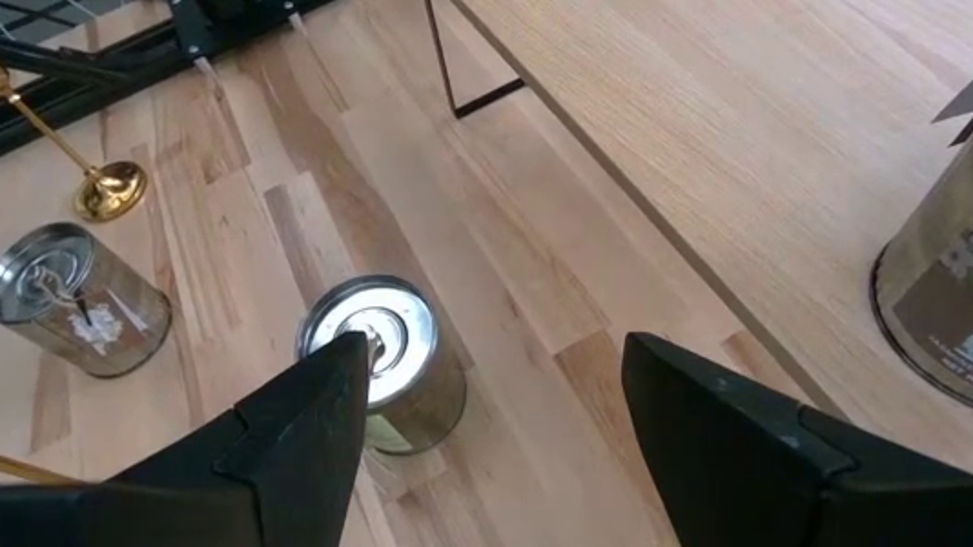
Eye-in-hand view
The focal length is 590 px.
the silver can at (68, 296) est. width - 74 millimeters
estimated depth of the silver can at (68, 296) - 360 millimeters
